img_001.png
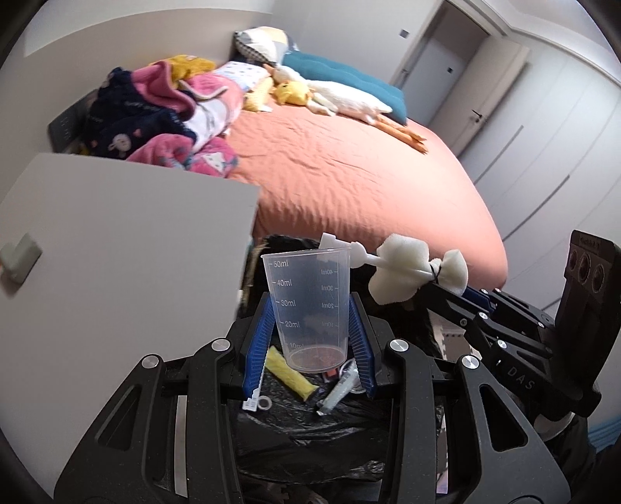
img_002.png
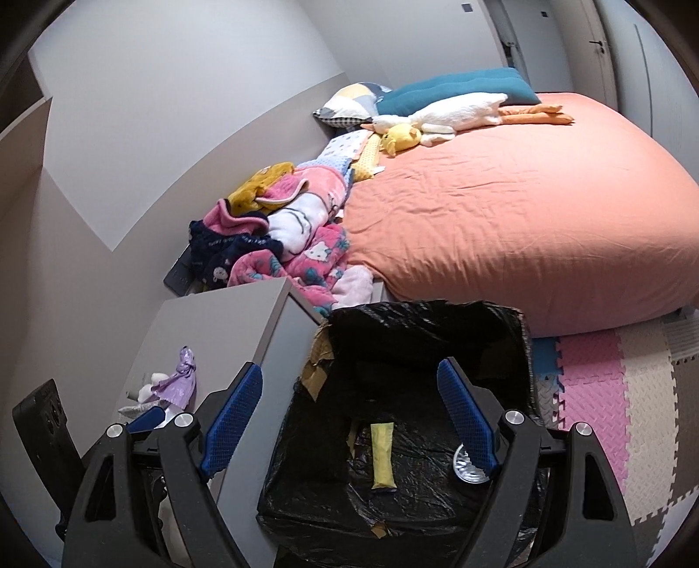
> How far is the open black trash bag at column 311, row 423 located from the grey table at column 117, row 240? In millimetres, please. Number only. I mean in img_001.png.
476
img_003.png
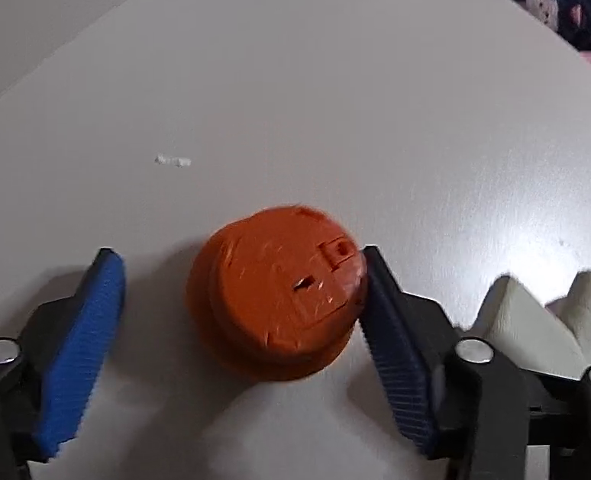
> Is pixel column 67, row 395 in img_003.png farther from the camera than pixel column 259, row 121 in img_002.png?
No
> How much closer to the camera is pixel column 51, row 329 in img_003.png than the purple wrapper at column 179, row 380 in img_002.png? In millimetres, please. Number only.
237
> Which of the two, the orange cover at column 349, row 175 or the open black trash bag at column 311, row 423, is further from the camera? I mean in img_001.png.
orange cover
